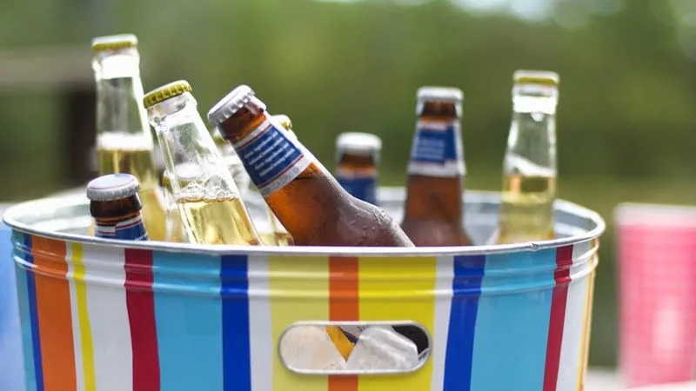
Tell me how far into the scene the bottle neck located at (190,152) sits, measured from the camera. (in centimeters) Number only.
64.8
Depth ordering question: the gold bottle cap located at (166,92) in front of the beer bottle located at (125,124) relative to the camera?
yep
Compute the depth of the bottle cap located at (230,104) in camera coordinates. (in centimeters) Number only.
60.2
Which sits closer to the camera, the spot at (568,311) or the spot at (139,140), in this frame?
spot at (568,311)
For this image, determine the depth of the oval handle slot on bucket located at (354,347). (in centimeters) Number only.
59.2
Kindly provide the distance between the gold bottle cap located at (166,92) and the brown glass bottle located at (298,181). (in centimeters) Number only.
8.9
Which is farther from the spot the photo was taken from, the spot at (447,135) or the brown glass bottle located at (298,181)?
spot at (447,135)
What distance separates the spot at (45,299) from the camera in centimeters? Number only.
59.8
